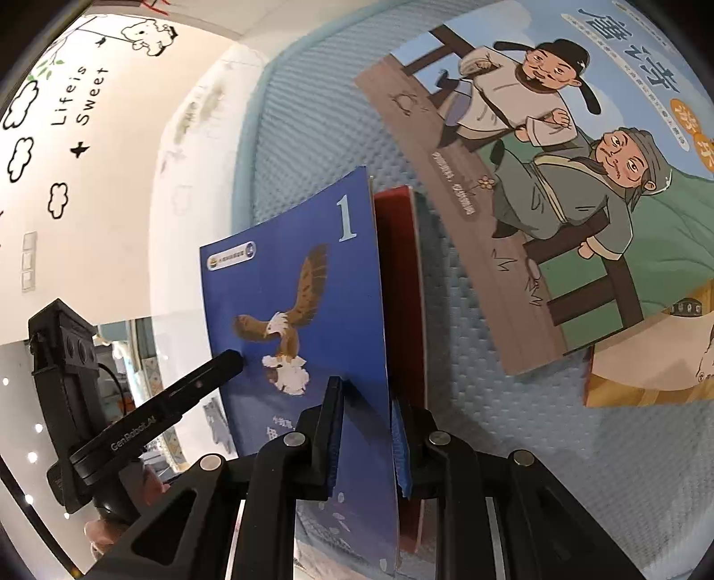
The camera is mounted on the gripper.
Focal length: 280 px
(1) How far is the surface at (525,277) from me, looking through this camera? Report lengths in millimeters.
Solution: 90 mm.
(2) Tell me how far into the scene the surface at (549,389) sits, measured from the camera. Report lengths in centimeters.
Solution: 9.1 cm.
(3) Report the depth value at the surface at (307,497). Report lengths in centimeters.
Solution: 6.5 cm.
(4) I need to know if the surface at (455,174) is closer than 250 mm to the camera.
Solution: Yes.
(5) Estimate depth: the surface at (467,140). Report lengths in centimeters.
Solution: 9.3 cm.
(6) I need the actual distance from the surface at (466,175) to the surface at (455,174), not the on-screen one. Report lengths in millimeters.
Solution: 5 mm.
